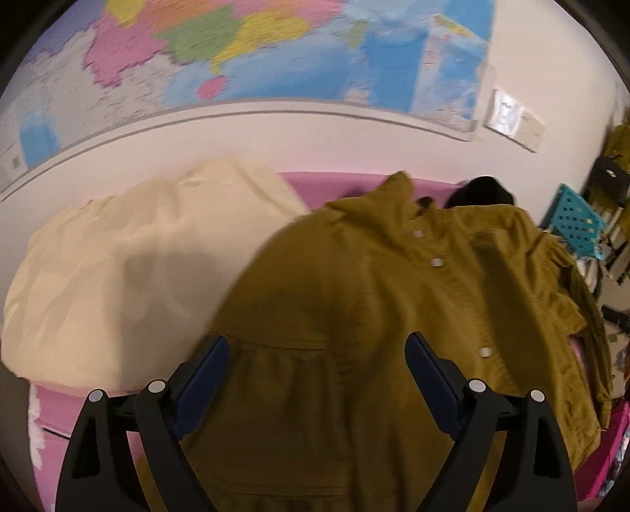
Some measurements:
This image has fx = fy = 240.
The range offset of the surface at (x=130, y=216) beyond the cream garment located at (x=130, y=268) is 26 mm.
Along the camera's viewing axis, the pink bed located at (x=315, y=184) is 349 mm out.
From the viewpoint of this photo, the surface at (x=215, y=132) is 270 mm away.
Comparing the surface at (x=153, y=394) and the surface at (x=387, y=87), the more distant object is the surface at (x=387, y=87).
